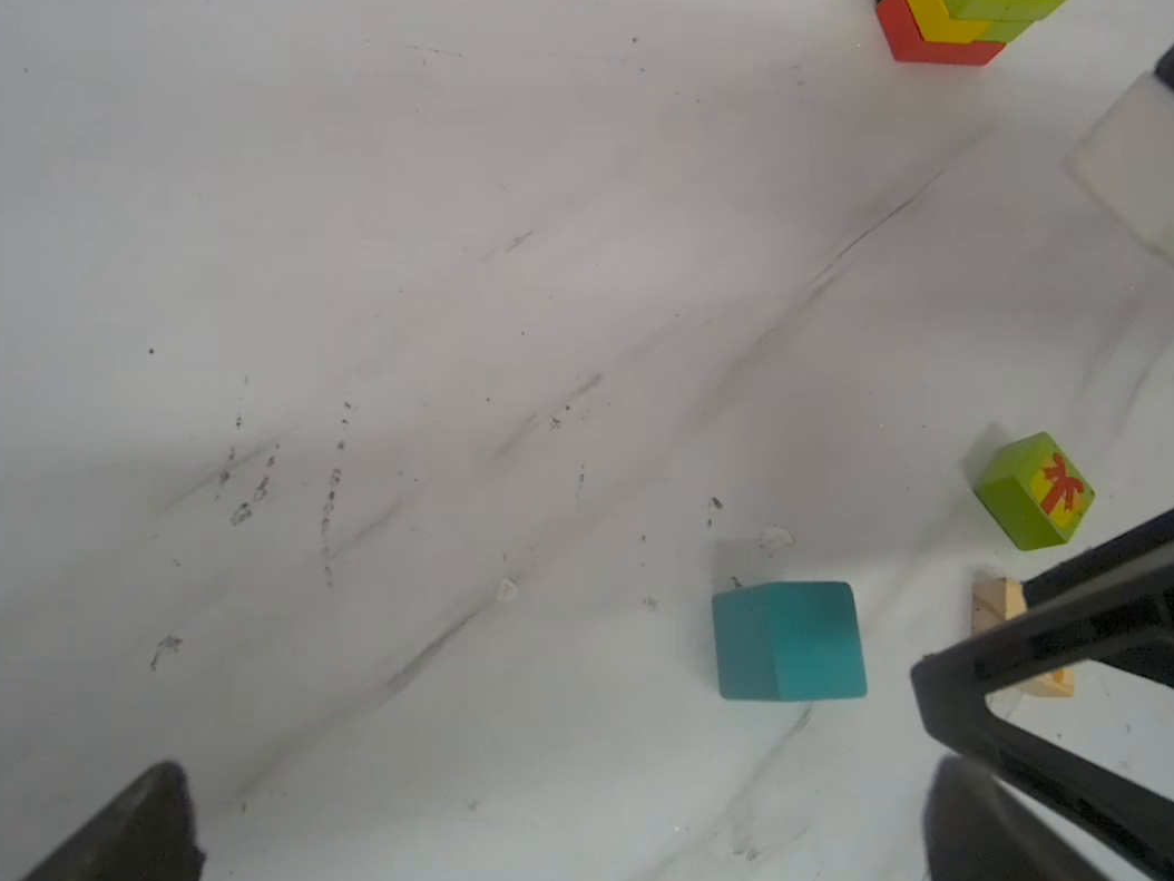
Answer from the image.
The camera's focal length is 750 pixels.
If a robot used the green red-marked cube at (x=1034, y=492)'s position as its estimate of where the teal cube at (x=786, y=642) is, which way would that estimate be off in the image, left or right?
right

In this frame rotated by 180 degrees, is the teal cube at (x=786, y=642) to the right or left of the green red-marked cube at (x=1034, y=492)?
right

